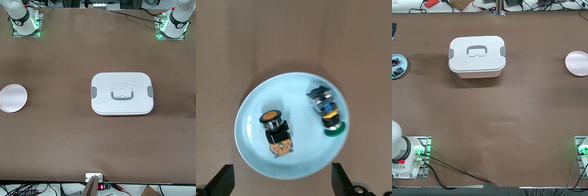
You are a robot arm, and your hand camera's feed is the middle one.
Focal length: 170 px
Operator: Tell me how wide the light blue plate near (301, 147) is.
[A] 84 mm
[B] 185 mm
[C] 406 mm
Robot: B
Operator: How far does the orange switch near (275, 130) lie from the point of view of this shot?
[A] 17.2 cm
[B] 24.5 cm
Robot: B
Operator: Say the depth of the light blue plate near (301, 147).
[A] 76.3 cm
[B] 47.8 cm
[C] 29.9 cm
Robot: C
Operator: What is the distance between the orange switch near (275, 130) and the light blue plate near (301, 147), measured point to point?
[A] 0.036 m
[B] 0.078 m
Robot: B
